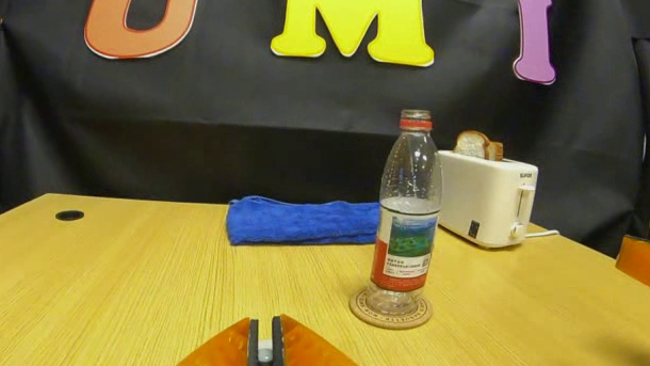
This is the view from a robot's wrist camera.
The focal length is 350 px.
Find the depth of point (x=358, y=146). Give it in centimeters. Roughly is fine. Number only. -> 67
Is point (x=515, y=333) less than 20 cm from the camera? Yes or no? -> No.
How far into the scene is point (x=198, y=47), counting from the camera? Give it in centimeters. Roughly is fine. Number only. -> 61
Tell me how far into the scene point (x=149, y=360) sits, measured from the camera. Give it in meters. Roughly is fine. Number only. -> 0.20
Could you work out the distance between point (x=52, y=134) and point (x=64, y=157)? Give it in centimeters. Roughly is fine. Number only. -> 7
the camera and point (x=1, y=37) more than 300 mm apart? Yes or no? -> Yes.
